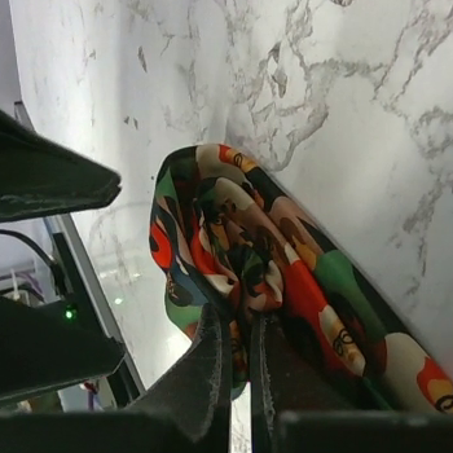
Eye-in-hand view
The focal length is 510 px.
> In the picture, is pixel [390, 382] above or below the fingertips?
below
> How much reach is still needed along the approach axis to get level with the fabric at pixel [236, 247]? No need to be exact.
1cm
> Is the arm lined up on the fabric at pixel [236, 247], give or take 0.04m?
yes
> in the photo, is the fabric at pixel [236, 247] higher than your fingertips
yes
